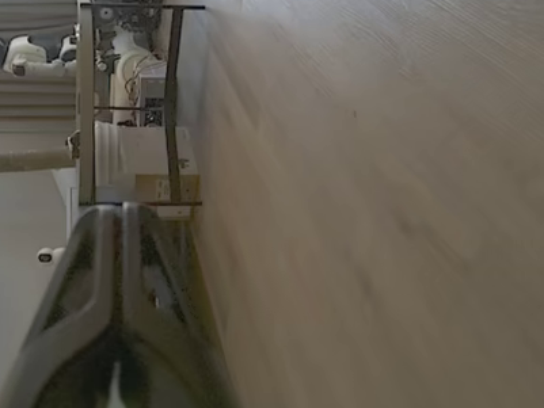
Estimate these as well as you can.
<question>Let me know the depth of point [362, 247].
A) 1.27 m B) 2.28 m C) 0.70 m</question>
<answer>A) 1.27 m</answer>
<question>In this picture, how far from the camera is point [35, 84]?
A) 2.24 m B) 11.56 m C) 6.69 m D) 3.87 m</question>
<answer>D) 3.87 m</answer>
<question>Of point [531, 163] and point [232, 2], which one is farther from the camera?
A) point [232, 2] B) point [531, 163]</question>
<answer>A) point [232, 2]</answer>
